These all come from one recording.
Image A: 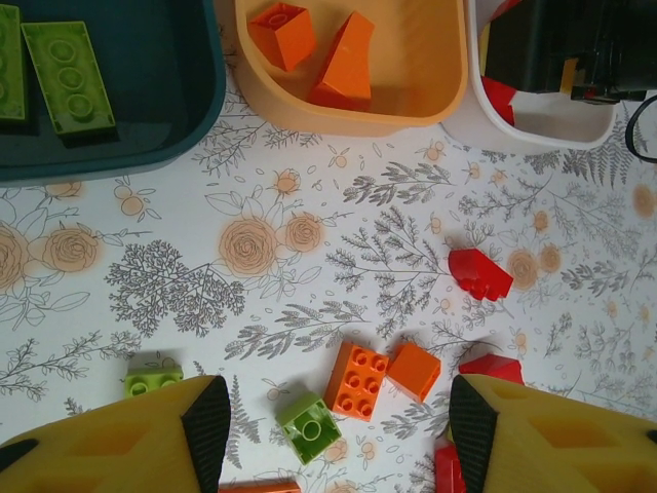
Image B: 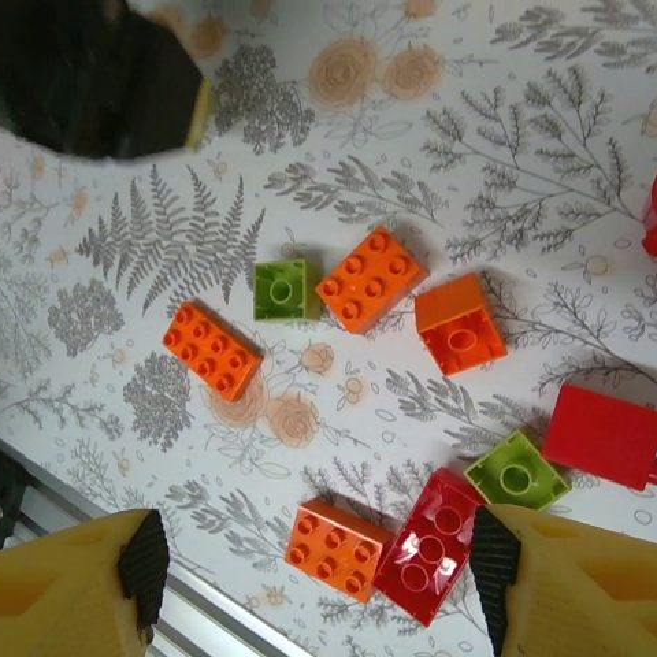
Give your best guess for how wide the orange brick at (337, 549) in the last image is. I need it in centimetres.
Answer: 4.5
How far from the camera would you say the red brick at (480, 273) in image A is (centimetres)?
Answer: 31.9
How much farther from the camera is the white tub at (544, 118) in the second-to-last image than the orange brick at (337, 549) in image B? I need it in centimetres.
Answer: 13.4
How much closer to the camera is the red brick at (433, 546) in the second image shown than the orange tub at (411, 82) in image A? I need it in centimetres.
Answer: 8.0
